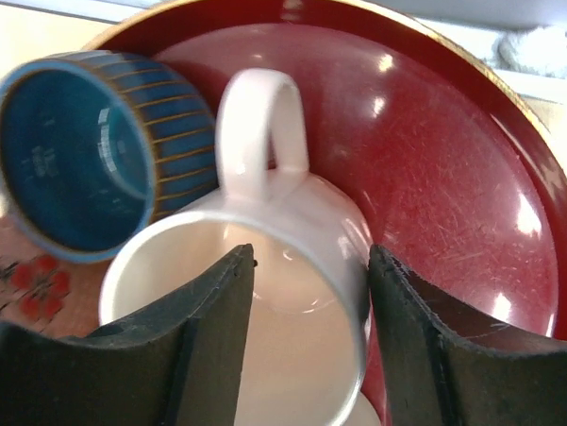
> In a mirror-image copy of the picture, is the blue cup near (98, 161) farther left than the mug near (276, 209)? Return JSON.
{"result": "no"}
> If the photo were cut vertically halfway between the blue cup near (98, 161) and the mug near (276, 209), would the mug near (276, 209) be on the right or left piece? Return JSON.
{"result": "right"}
